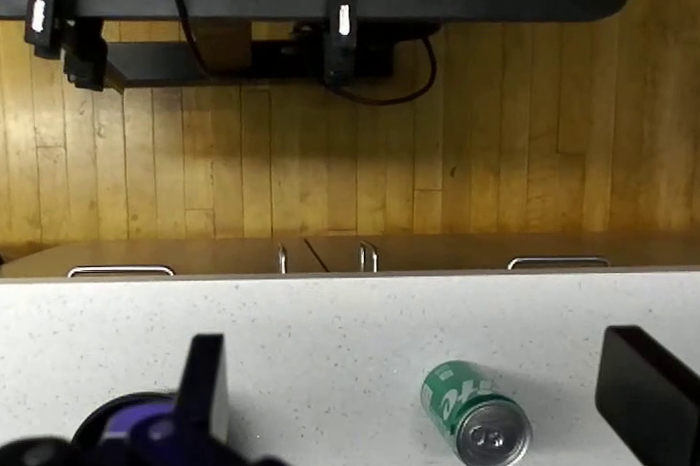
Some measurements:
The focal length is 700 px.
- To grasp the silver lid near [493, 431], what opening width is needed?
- 5.5 centimeters.
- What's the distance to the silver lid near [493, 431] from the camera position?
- 49.2 centimeters.
